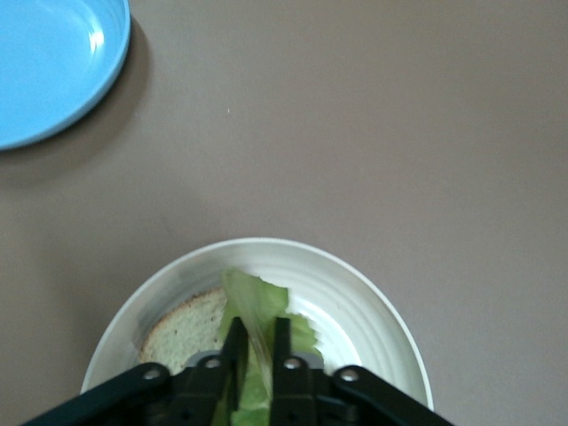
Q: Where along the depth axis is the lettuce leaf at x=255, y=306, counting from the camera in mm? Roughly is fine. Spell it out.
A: One hundred seventy millimetres
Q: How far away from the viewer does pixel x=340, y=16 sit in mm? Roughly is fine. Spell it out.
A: Three hundred one millimetres
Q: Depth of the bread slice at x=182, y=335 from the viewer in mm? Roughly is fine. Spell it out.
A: Two hundred eight millimetres
